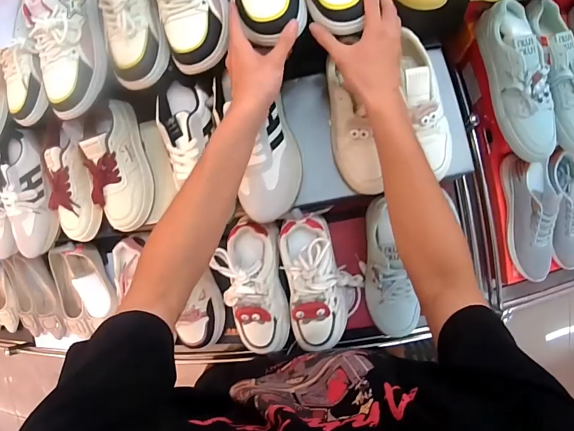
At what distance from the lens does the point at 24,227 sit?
0.60 metres

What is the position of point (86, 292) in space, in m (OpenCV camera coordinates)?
(-0.396, 0.164, 0.701)

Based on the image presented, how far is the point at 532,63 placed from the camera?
45.6 cm

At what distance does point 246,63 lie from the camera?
430 mm

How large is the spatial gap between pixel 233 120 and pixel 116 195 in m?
0.29

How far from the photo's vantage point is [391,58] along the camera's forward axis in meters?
0.43

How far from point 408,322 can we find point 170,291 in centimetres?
41.8

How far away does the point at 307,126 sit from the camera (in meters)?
0.60

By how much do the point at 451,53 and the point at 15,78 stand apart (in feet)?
2.58

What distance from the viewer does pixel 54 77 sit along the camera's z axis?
480mm

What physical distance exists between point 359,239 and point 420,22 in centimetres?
40.4

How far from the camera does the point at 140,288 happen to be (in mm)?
386

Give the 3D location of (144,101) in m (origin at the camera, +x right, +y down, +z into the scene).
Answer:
(-0.260, -0.208, 0.660)

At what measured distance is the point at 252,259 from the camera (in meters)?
0.64

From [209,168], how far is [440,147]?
32.4cm

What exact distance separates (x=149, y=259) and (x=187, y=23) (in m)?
0.31

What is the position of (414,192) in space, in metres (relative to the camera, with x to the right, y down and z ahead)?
(0.142, -0.023, 0.419)

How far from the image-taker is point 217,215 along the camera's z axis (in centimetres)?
43.0
